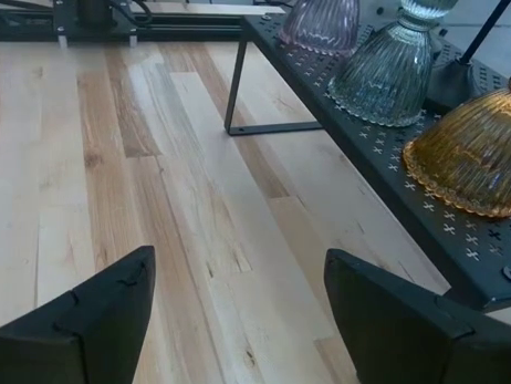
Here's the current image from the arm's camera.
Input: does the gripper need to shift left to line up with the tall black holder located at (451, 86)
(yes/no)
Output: no
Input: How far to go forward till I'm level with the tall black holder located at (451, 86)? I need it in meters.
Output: 0.189 m
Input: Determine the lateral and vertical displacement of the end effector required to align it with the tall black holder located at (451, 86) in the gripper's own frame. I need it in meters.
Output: right by 0.174 m and up by 0.042 m
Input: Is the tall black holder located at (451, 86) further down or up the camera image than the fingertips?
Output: up
